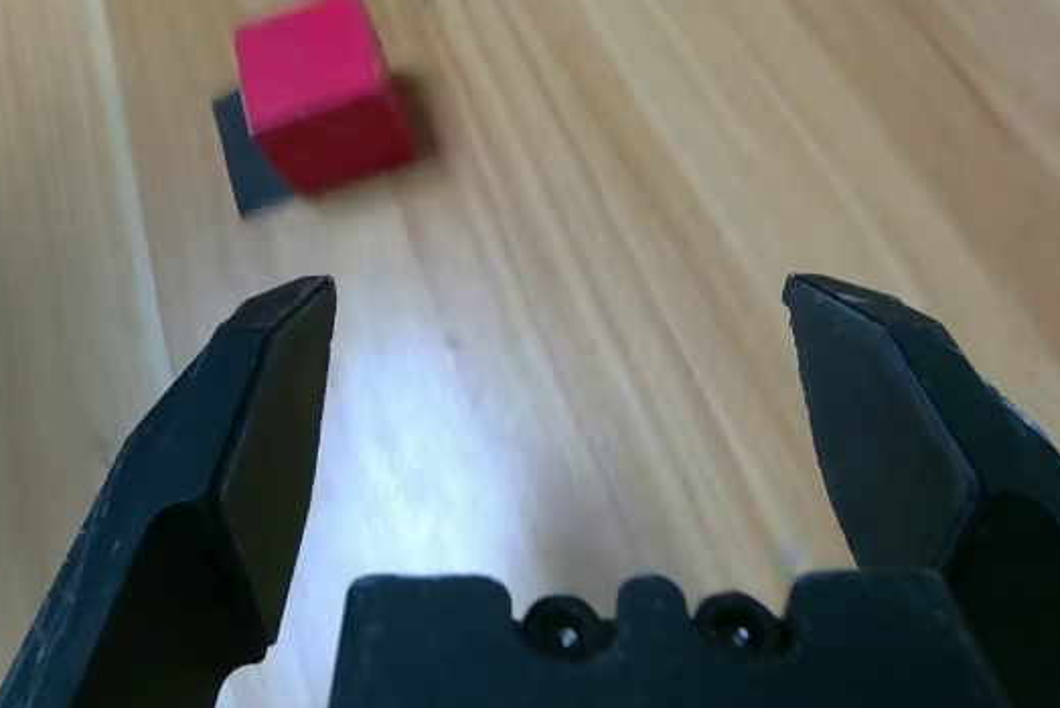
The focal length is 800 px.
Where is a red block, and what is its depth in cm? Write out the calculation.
Position in the image: (321, 92)
Edge pixels: (288, 10), (355, 179)
Span in the image = √((355 - 288)² + (179 - 10)²) = 182 px
True span ≈ 5.1 cm
Depth = focal length × true span / span in the image = 800 × 5.1 / 182 = 22.4 cm
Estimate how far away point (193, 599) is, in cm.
8.0
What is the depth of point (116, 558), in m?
0.071
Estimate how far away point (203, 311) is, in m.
0.230
